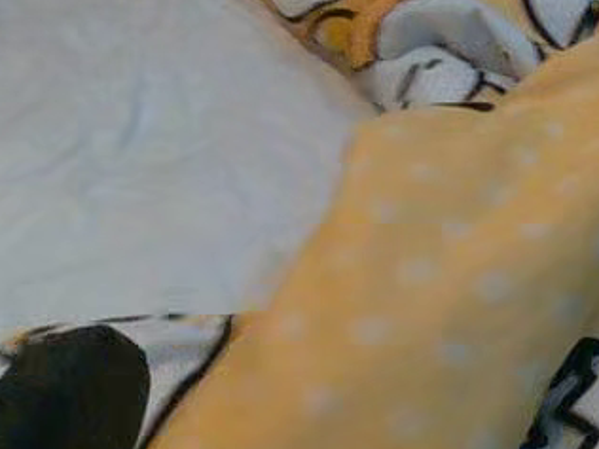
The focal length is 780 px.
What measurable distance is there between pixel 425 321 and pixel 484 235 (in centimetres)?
4.0

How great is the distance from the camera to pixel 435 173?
290 mm

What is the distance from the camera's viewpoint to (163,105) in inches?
23.09

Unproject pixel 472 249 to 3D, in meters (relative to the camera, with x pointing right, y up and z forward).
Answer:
(0.057, -0.009, 0.259)

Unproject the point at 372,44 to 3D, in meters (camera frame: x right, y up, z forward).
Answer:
(0.046, 0.111, 0.507)

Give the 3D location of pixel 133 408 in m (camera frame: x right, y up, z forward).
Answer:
(-0.022, -0.024, 0.102)

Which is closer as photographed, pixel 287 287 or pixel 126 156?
pixel 287 287

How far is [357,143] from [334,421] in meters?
0.127

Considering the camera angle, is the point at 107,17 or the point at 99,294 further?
the point at 107,17

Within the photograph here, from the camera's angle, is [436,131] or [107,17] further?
[107,17]

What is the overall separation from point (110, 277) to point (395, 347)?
0.219 metres

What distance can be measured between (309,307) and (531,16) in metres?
0.276

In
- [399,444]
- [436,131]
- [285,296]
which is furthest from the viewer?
[436,131]

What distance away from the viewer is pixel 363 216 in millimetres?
276

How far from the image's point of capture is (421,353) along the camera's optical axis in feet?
0.776

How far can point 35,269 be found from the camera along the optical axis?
1.425 feet

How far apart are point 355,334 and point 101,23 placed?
58.3cm

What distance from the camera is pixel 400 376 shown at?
233 millimetres

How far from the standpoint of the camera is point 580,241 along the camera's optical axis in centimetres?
26.3

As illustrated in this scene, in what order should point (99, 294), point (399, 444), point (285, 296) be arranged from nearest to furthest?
point (399, 444)
point (285, 296)
point (99, 294)

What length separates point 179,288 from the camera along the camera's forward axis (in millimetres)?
398

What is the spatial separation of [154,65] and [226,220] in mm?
252

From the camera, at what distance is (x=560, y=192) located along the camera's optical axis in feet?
0.904
